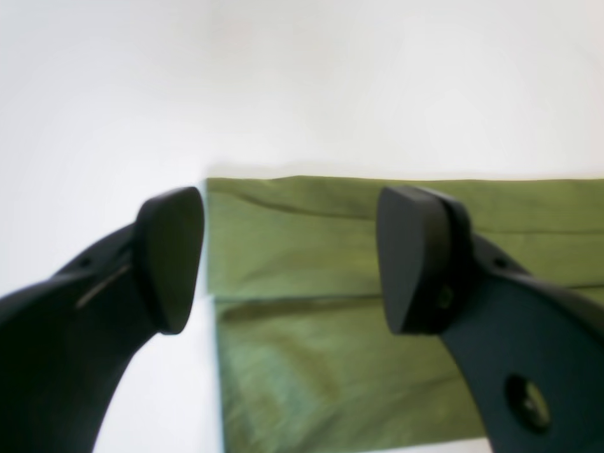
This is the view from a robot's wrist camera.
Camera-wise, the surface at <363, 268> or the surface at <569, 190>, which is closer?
the surface at <363, 268>
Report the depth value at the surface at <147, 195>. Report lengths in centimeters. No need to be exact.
around 24cm
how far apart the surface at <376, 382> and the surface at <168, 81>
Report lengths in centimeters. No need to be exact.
around 27cm
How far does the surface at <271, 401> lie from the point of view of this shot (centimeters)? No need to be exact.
around 21cm
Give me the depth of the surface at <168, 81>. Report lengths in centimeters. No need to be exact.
around 26cm
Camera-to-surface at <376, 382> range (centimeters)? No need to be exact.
around 23cm
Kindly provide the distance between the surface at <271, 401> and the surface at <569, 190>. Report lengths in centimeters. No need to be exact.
around 31cm
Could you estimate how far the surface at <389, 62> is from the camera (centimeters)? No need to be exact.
around 31cm
